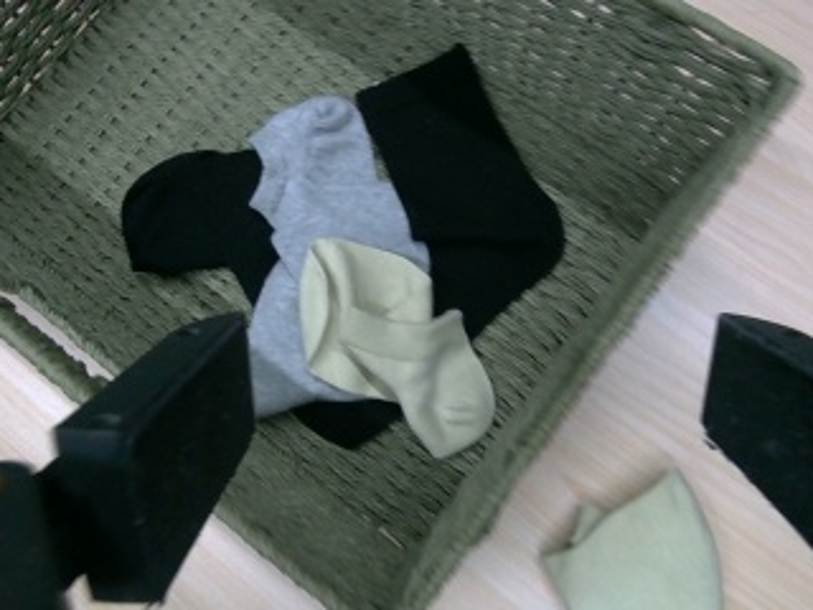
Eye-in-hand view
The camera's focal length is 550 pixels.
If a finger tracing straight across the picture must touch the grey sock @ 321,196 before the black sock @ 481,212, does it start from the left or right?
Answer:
left
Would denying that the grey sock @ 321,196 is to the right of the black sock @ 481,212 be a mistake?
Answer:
no
